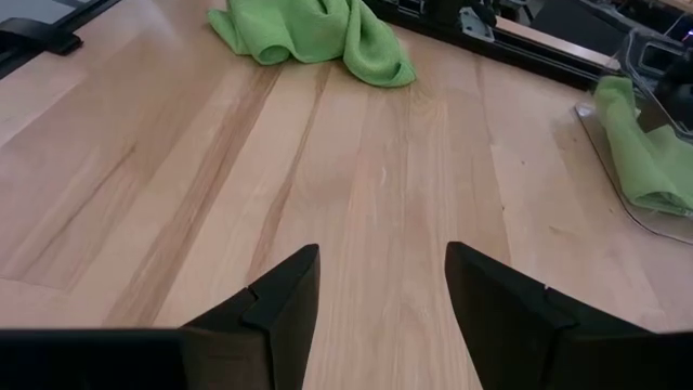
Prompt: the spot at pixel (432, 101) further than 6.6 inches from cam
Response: yes

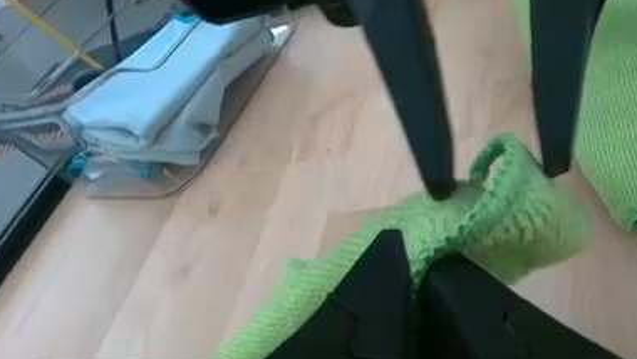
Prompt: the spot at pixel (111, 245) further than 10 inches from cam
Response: yes

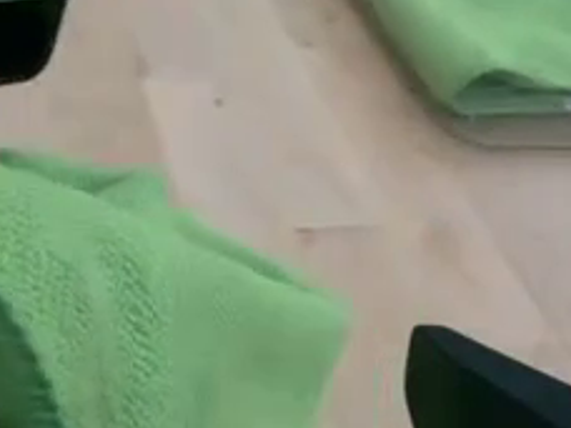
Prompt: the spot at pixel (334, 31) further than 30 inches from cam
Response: no

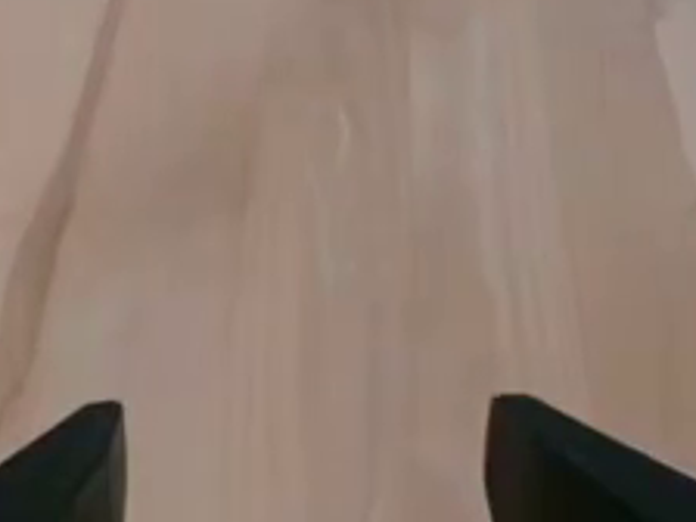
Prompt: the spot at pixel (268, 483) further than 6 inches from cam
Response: yes

